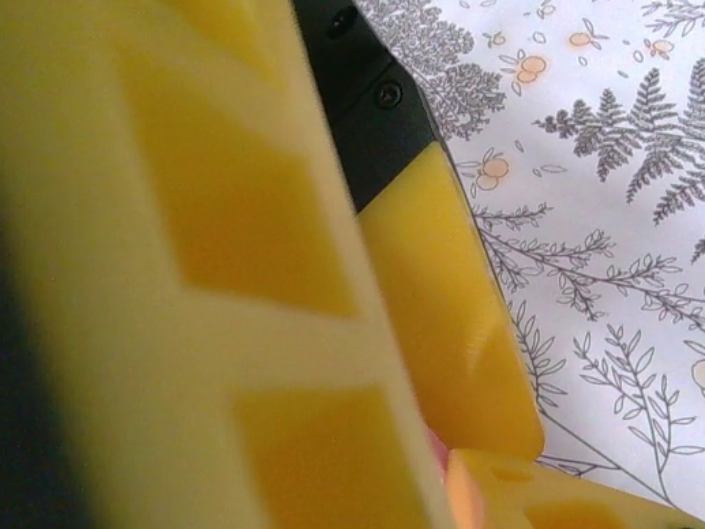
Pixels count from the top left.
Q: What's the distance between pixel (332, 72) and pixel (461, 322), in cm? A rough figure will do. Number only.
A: 6
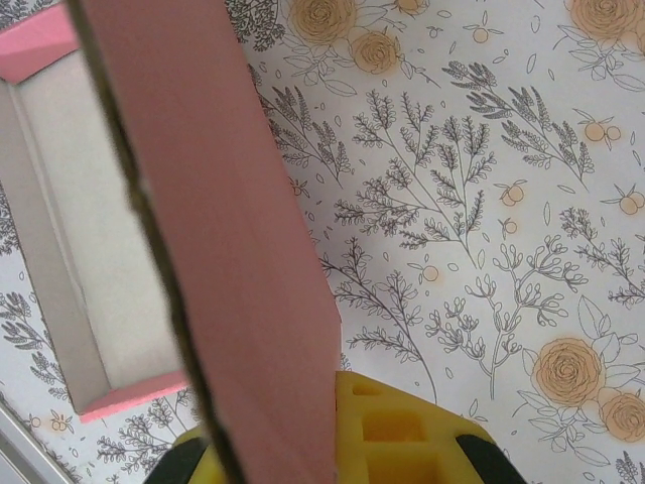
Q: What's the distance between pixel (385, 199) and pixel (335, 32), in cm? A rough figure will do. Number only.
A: 11
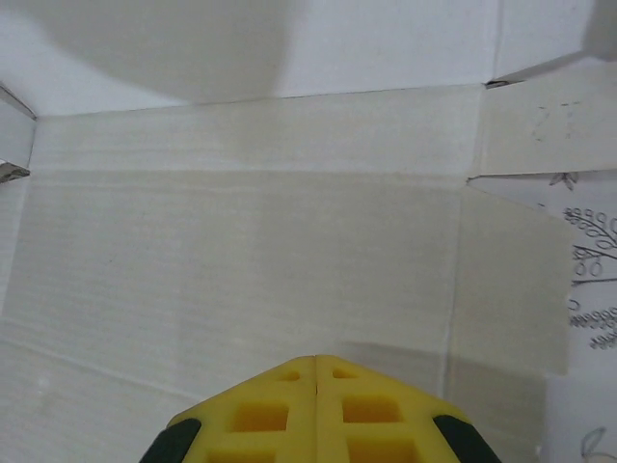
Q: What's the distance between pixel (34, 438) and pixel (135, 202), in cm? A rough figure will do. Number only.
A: 11
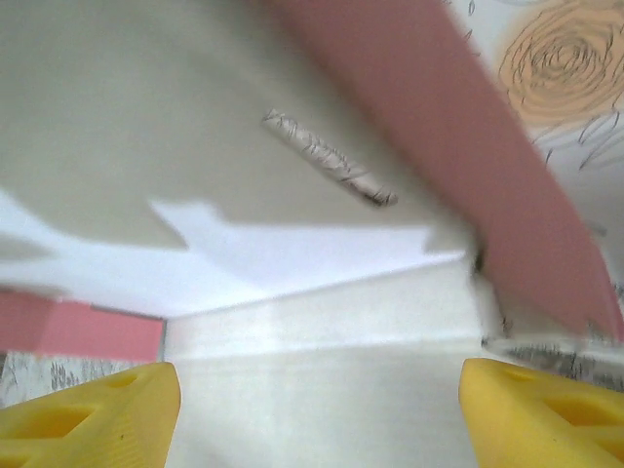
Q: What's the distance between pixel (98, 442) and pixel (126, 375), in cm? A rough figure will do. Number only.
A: 2
